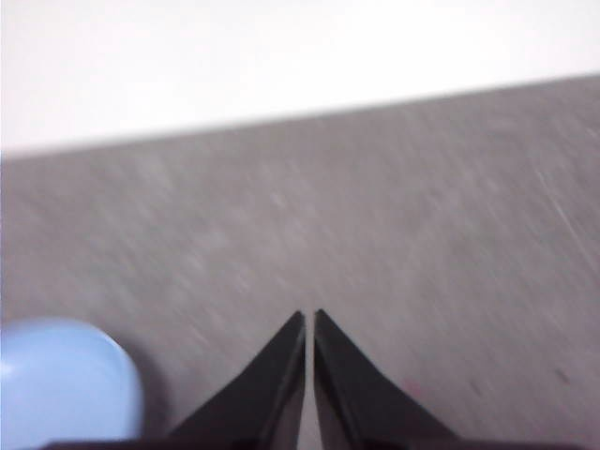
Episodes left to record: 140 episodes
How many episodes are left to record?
There are 140 episodes left to record.
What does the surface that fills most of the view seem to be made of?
It seems to be made of a felt-like or carpet-like fabric.
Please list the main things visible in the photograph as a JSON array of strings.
["light blue rounded object", "dark gripper fingers", "grey surface", "white area beyond the surface"]
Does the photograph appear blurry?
Yes, it does.
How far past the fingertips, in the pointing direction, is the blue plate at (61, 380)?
~5.4 inches
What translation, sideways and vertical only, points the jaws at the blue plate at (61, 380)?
Left by 6.9 inches and down by 5.6 inches
